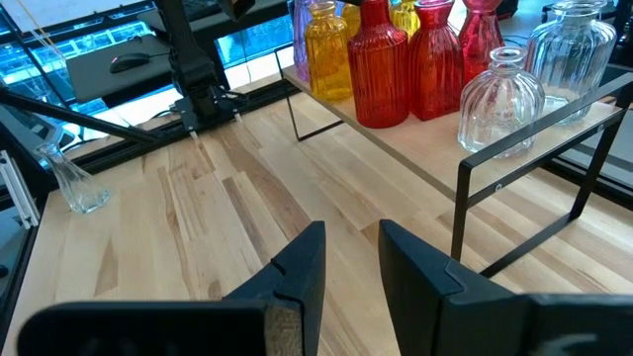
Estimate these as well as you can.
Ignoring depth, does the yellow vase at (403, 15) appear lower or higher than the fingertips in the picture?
higher

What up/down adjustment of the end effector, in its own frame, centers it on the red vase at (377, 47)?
2.6 in up

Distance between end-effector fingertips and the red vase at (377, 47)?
9.5 in

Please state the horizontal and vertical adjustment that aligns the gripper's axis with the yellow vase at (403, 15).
2.7 in right, then 3.8 in up

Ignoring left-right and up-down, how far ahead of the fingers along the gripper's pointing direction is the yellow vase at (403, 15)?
10.0 in

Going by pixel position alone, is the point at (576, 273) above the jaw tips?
no

